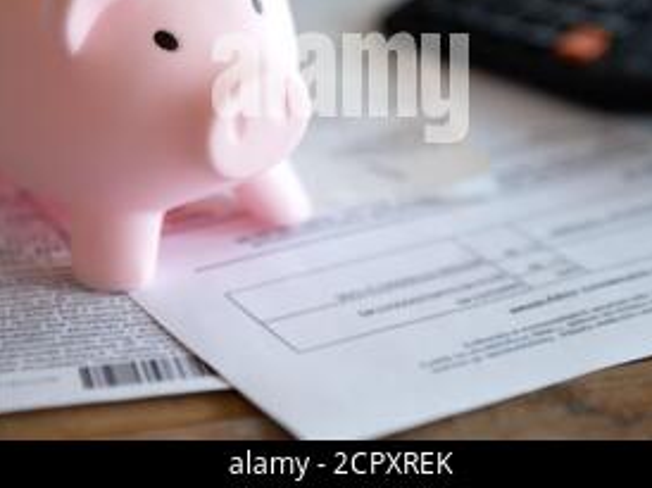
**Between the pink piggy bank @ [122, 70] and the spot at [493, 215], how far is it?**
0.15 meters.

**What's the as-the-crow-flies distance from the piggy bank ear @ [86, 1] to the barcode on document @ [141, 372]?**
0.10 meters.

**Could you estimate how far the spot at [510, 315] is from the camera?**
0.65 meters.

